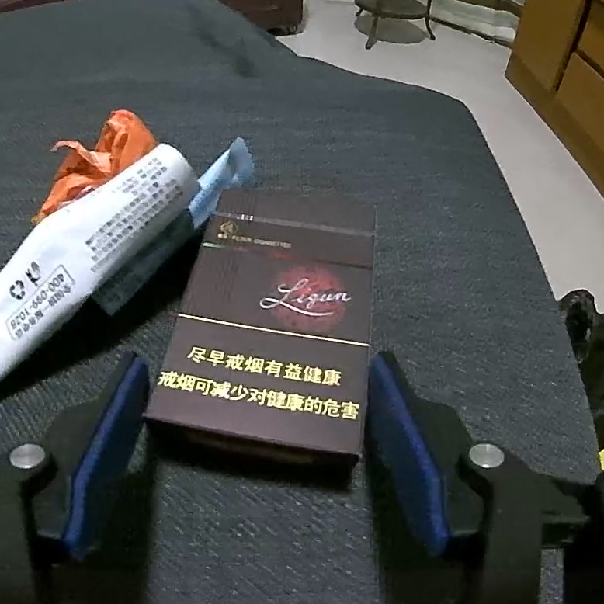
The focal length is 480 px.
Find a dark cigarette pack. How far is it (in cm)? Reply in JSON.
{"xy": [266, 362], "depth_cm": 12.0}
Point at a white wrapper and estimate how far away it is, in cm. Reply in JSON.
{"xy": [81, 243], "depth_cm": 13.4}
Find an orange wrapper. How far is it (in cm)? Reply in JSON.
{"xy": [124, 141], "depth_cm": 16.9}
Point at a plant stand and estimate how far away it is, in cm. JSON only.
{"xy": [374, 1], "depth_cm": 150.2}
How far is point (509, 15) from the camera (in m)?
1.488
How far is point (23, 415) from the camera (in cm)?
12.3
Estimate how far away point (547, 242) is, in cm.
92.6
